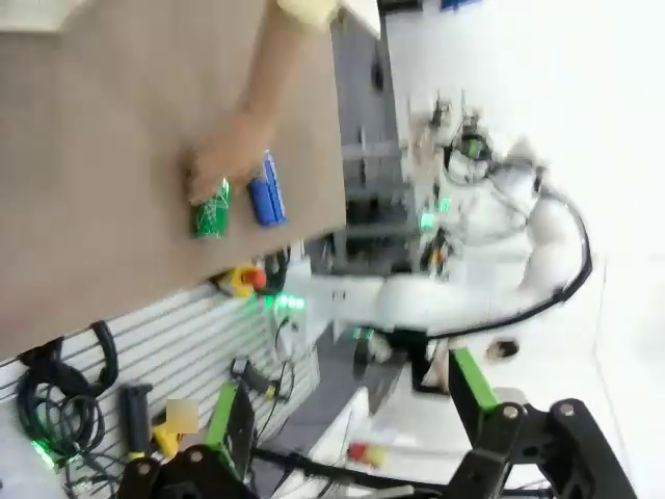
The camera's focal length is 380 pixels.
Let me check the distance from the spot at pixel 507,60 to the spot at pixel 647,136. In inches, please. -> 75.9 inches
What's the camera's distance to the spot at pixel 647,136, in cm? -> 311.8 centimetres
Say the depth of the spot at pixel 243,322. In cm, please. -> 86.4 centimetres
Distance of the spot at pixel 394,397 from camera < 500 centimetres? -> yep
